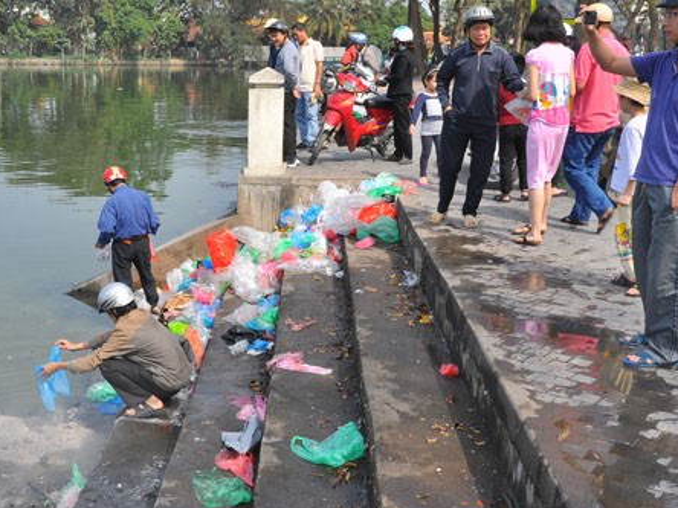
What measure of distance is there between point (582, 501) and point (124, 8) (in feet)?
240

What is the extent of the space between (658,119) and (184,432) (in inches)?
108

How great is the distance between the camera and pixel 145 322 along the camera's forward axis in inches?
193

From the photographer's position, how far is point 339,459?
3503mm

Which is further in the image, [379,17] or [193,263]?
[379,17]

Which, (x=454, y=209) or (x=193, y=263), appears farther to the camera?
(x=193, y=263)

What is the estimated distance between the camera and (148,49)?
2927 inches

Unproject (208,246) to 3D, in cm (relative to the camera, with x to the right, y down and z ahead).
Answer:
(-130, -8, 823)

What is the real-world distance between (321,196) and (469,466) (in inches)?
219

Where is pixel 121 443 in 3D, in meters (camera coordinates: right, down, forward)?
(-1.22, 1.06, 4.61)

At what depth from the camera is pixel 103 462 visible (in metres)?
4.40

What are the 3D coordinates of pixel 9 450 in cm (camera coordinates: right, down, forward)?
(-214, 128, 531)

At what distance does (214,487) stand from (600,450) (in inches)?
66.0

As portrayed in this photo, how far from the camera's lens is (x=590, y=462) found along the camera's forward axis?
278cm

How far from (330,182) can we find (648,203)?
5.20m

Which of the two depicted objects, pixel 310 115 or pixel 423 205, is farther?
pixel 310 115

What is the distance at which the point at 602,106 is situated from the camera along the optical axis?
19.8 feet

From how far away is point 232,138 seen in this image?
65.8 ft

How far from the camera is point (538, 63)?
5.54m

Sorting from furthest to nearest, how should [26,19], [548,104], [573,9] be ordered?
[26,19] > [573,9] > [548,104]

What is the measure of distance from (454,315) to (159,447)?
1771 mm

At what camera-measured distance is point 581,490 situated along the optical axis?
260 cm

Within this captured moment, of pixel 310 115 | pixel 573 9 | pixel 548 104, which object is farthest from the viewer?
pixel 573 9
